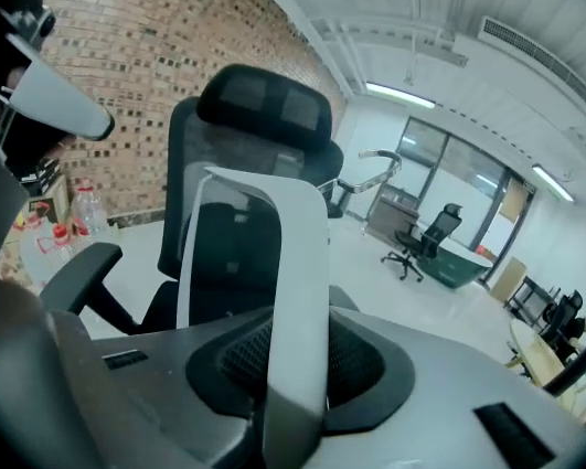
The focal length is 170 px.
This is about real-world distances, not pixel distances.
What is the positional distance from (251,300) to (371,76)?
6059 millimetres

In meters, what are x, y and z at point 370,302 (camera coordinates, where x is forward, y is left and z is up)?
(2.128, -1.046, -0.958)

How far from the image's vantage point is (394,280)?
281.9 cm

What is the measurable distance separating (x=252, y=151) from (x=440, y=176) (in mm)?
6307

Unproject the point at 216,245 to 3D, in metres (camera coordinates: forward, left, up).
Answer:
(0.714, 0.335, -0.052)

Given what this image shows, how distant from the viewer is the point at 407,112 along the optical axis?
3937mm

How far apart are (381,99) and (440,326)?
21.034 ft

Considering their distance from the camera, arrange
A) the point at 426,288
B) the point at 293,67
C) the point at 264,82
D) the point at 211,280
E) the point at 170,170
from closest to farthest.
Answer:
the point at 264,82 → the point at 170,170 → the point at 211,280 → the point at 293,67 → the point at 426,288

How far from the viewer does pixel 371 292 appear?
91.84 inches

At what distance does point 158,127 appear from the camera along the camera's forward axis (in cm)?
144.5

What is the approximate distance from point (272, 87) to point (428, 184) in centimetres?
614.0

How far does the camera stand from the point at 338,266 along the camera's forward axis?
2688mm

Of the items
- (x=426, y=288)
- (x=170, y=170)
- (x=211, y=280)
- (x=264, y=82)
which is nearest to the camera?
(x=264, y=82)

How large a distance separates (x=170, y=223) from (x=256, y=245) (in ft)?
1.24

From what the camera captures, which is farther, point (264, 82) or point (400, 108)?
point (400, 108)

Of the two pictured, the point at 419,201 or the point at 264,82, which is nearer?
the point at 264,82

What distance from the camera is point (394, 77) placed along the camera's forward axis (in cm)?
297.7

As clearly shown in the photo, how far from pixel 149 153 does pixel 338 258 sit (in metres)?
3.17

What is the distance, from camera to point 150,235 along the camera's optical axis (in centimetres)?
181.6

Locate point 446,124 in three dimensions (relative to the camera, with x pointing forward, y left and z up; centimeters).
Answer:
(343.1, -482.5, 336.7)

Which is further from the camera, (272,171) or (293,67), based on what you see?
(293,67)

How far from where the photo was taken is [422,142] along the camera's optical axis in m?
4.17

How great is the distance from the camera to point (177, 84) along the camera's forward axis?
4.215 ft
